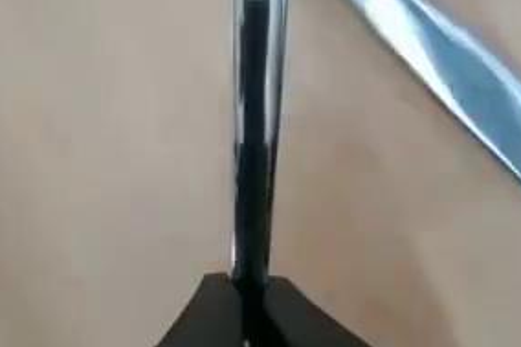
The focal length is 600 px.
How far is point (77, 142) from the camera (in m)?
0.203
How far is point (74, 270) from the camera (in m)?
0.206
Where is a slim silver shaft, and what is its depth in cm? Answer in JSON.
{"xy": [465, 72], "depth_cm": 17.4}
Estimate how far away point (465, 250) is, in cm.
17.8
